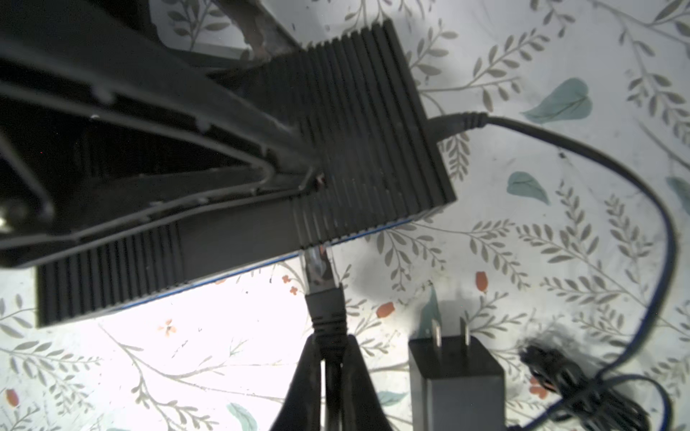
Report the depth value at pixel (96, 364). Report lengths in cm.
12.6 centimetres
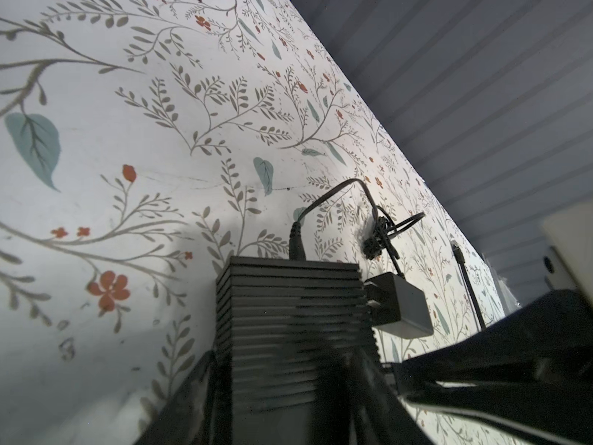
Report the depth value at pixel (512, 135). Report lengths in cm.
48.2 centimetres
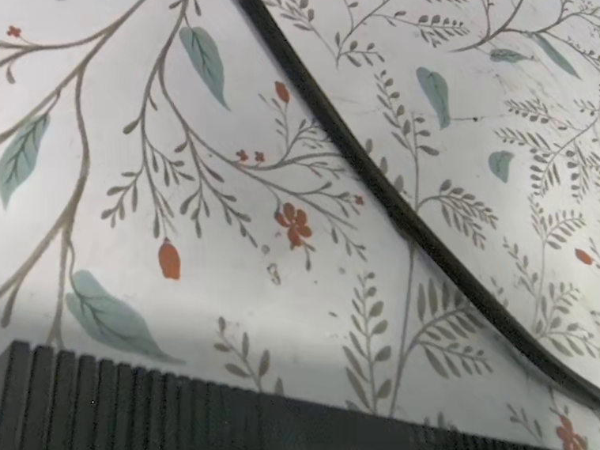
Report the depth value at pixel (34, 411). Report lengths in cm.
8.1 centimetres
